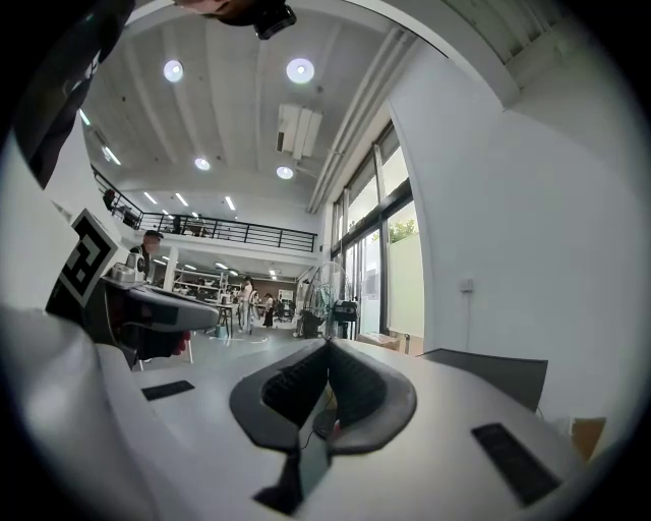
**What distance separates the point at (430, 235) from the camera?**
127.4 cm

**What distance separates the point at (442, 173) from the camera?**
113.4 cm

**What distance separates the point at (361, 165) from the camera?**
383.6 cm

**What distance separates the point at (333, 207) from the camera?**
560.7 cm

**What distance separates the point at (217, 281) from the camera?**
489.7 cm

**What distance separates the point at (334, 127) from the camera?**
353.2 cm

